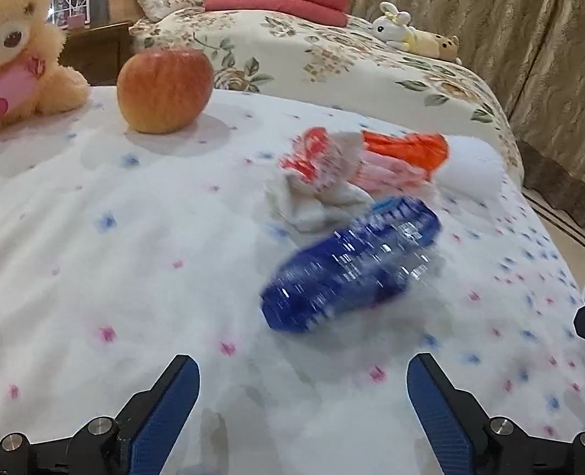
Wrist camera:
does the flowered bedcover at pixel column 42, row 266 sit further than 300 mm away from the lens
No.

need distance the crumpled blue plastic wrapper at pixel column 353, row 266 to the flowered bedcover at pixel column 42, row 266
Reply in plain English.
The distance separating the crumpled blue plastic wrapper at pixel column 353, row 266 and the flowered bedcover at pixel column 42, row 266 is roughly 169 mm.

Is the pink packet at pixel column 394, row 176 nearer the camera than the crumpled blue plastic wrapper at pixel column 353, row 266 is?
No.

